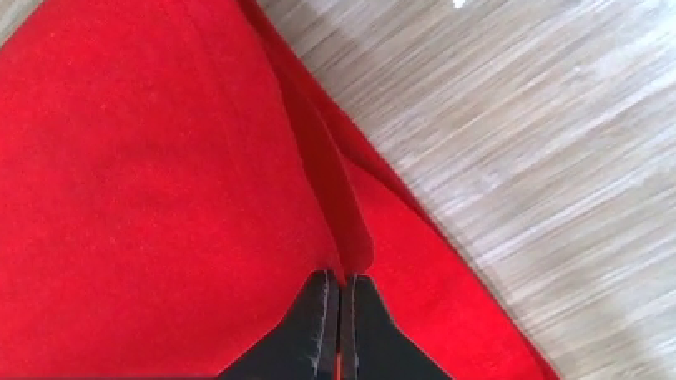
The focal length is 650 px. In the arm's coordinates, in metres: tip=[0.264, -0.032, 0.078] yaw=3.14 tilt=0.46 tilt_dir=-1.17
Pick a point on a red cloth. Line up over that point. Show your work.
Red cloth: at (127, 198)
Going straight down, the gripper lands at: (383, 178)
Error right in the image ≈ -0.090 m
Error up in the image ≈ -0.014 m
Image right, in the arm's axes = (cos(yaw), sin(yaw)) = (cos(3.14), sin(3.14)) = (-1.000, 0.002)
Image up, in the arm's axes = (-sin(yaw), cos(yaw)) = (-0.002, -1.000)
Move = error right × image right + error up × image up = -0.090 × (-1.000, 0.002) + (-0.014) × (-0.002, -1.000) = (0.090, 0.014) m
Target = tip + move = (0.264, -0.032) + (0.090, 0.014) = (0.354, -0.018) m
Distance to move = √(0.090² + 0.014²) = 0.091 m
Lined up already (within 0.02 m)? 0.091 ≥ 0.02, so no
